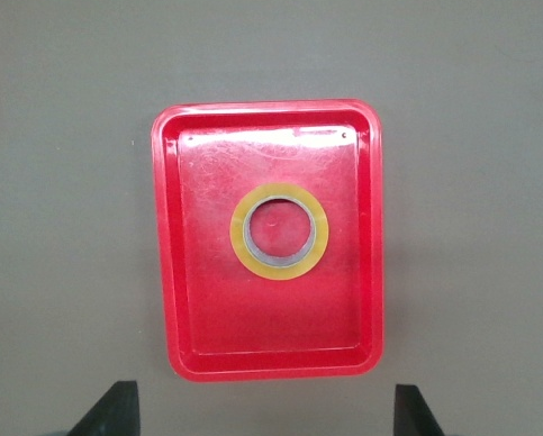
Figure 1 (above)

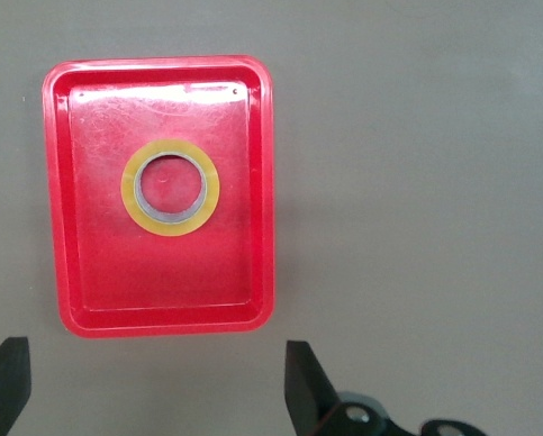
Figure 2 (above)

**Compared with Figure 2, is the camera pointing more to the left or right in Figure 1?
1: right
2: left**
2

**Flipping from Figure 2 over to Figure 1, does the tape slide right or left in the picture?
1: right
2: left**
1

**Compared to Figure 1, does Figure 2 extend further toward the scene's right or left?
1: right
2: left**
1

